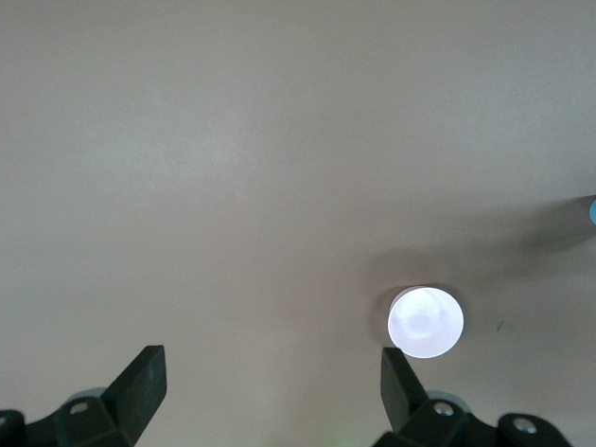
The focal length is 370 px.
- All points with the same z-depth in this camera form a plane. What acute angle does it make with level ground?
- 9 degrees
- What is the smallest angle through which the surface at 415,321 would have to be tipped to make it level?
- 2 degrees
